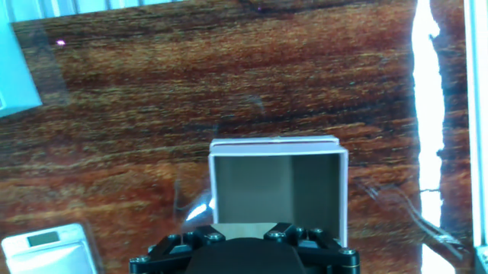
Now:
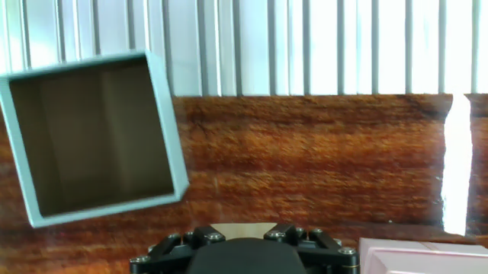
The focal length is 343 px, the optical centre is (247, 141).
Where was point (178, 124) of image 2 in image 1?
[22, 49]
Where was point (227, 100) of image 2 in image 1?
[64, 19]
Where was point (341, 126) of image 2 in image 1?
[180, 33]
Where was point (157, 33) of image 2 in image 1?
out of view
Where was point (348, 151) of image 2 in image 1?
[190, 57]
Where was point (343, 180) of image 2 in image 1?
[191, 86]
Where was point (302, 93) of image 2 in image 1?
[137, 4]
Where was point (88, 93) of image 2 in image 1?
out of view
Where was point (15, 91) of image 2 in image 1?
out of view
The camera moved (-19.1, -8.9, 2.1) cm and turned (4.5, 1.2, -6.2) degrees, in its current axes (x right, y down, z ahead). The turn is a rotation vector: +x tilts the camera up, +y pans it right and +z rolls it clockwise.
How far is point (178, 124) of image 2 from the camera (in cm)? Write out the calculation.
In image 1: (22, 49)
Lens distortion: small
With the camera's turn undone = (22, 49) rotated by (-4.5, -1.2, 6.2) degrees = (26, 52)
Disparity in x = 26 - 178 = -152 px
Pixels from centre = 26 - 247 = -221 px
Depth = (focal length * move right - pixels from centre * move ahead) / disparity = (343 * (-19.1) - (-221) * 2.1) / (-152) = (-6551.3 - (-464.1)) / (-152) = -6087.2 / (-152) = 40.0 cm
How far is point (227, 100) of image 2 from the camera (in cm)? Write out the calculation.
In image 1: (64, 19)
Lens distortion: small
With the camera's turn undone = (64, 19) rotated by (-4.5, -1.2, 6.2) degrees = (72, 28)
Disparity in x = 72 - 227 = -155 px
Pixels from centre = 72 - 247 = -175 px
Depth = (focal length * move right - pixels from centre * move ahead) / disparity = (343 * (-19.1) - (-175) * 2.1) / (-155) = (-6551.3 - (-367.5)) / (-155) = -6183.8 / (-155) = 39.9 cm
